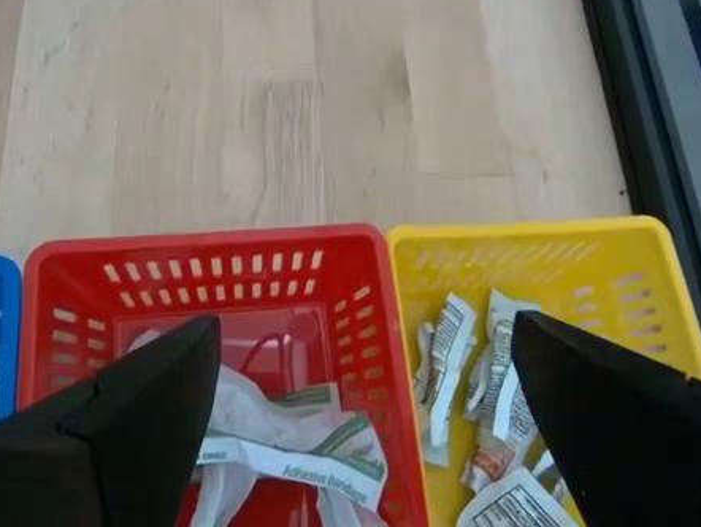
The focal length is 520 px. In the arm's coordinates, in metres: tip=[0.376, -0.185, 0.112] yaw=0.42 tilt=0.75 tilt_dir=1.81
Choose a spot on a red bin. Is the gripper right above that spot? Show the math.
Red bin: at (203, 275)
Spot straight below the gripper: (298, 386)
Error right in the image ≈ -0.038 m
Error up in the image ≈ 0.035 m
Image right, in the arm's axes = (cos(yaw), sin(yaw)) = (cos(0.42), sin(0.42)) = (0.913, 0.408)
Image up, in the arm's axes = (-sin(yaw), cos(yaw)) = (-0.408, 0.913)
Move = error right · image right + error up · image up = -0.038 · (0.913, 0.408) + 0.035 · (-0.408, 0.913) = (-0.049, 0.016) m
Goal = tip + move = (0.376, -0.185) + (-0.049, 0.016) = (0.327, -0.169) m
Distance to move = √((-0.049)² + 0.016²) = 0.052 m
Lined up (within 0.02 m)? 0.052 ≥ 0.02, so no
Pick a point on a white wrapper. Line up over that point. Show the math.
White wrapper: at (310, 467)
Spot straight below the gripper: (298, 386)
Error right in the image ≈ -0.002 m
Error up in the image ≈ -0.029 m
Image right, in the arm's axes = (cos(yaw), sin(yaw)) = (cos(0.42), sin(0.42)) = (0.913, 0.408)
Image up, in the arm's axes = (-sin(yaw), cos(yaw)) = (-0.408, 0.913)
Move = error right · image right + error up · image up = -0.002 · (0.913, 0.408) + (-0.029) · (-0.408, 0.913) = (0.010, -0.027) m
Goal = tip + move = (0.376, -0.185) + (0.010, -0.027) = (0.386, -0.212) m
Distance to move = √(0.010² + (-0.027)²) = 0.029 m
Lined up to begin with (within 0.02 m)? 0.029 ≥ 0.02, so no
